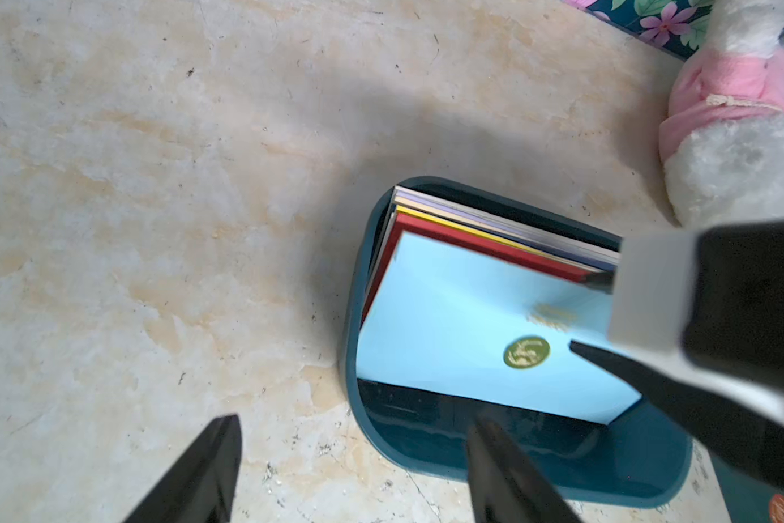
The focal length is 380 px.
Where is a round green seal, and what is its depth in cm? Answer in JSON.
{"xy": [526, 353], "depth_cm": 22.8}
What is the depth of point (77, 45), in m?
0.286
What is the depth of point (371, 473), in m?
0.249
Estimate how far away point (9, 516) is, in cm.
19.6
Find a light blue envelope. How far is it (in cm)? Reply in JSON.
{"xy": [454, 308], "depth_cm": 20.5}
